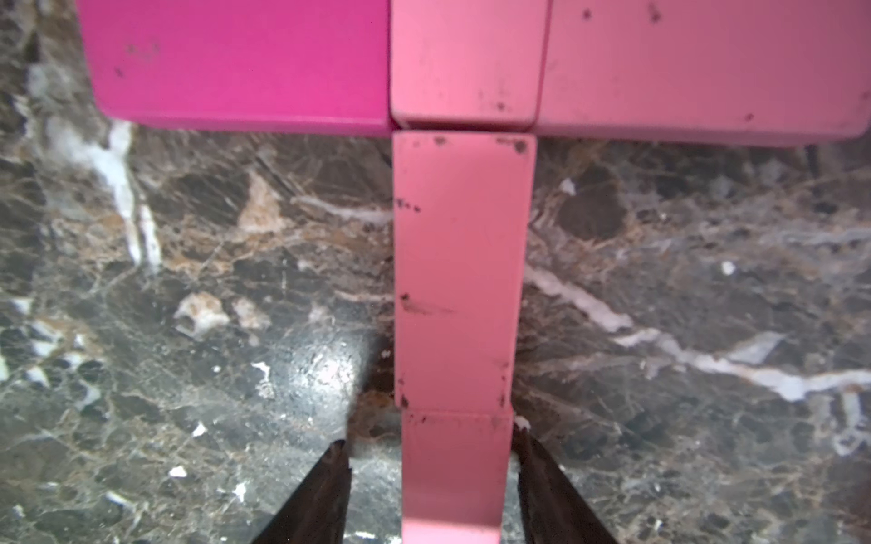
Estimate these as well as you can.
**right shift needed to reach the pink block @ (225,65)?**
No

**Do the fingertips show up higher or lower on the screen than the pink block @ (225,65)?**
Lower

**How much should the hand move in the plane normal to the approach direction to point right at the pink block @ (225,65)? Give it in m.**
0.041 meters to the left, 0.096 meters up

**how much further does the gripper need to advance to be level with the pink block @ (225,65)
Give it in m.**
About 0.008 meters

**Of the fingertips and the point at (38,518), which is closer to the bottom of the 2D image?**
The point at (38,518)

